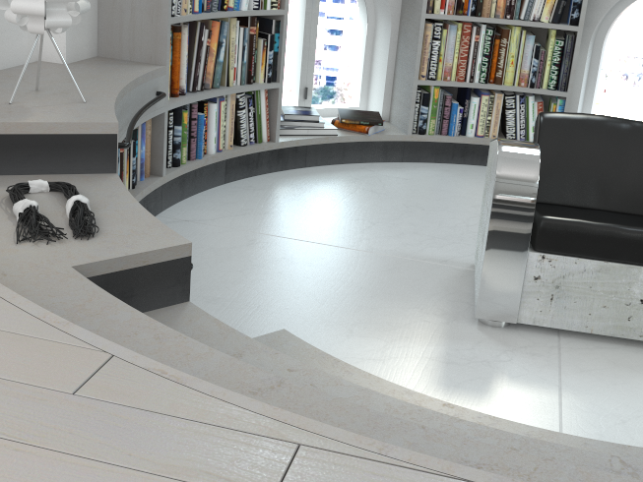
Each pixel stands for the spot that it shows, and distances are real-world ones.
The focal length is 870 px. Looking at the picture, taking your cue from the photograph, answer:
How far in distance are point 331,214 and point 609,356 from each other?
1.61 metres

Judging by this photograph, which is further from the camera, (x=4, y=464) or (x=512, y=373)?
(x=512, y=373)

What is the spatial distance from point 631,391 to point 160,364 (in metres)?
1.97

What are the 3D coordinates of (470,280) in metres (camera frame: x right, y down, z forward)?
(0.62, 0.16, 3.63)

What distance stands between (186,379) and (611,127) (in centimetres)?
262

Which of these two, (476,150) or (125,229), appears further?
(476,150)

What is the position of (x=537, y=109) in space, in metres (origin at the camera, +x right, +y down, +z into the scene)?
(1.31, -0.80, 5.27)

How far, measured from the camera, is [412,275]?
3.63 meters

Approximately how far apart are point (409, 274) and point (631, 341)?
2.97 feet

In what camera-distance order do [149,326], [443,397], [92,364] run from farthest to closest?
[443,397] > [149,326] > [92,364]

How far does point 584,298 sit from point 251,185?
204 centimetres

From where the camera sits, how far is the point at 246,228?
399 cm

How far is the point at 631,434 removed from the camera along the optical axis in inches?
104

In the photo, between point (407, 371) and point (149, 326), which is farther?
point (407, 371)

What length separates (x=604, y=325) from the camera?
3.15 metres

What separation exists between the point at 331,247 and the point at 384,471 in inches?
106

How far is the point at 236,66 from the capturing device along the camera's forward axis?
449 centimetres

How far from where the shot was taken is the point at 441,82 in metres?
5.17

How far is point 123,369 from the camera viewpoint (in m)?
1.36

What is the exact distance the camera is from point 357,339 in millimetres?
3050

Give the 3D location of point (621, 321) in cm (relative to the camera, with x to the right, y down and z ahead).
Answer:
(107, 29, 314)

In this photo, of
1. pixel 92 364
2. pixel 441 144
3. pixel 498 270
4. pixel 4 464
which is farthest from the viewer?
pixel 441 144

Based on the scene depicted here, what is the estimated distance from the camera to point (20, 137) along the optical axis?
2732 mm
